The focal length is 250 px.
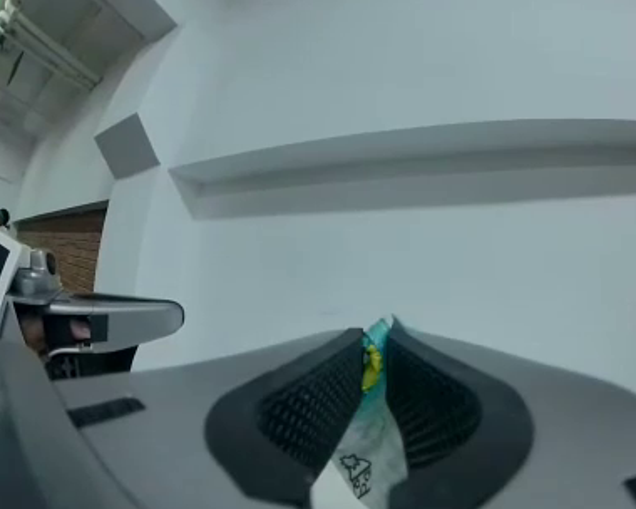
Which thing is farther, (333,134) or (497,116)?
(333,134)

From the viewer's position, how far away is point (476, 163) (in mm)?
578

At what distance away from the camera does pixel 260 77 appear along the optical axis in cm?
75.7

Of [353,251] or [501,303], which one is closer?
[501,303]

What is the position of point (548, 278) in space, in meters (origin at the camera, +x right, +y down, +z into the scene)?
(0.557, 0.089, 0.475)

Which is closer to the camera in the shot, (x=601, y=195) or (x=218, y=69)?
(x=601, y=195)

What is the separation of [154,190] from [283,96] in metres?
0.564

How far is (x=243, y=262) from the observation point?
860 millimetres

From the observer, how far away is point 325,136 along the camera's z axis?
0.604m

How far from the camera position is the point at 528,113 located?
0.391m

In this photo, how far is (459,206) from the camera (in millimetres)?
591

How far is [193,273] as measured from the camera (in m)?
0.957

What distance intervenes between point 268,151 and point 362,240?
1.227ft

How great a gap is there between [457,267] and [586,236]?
370mm

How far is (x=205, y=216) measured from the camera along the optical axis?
0.972 metres

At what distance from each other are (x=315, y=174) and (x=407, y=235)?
353 millimetres

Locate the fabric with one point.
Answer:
[365, 447]

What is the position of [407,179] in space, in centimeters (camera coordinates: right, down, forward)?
(25.0, -20.7, 65.9)
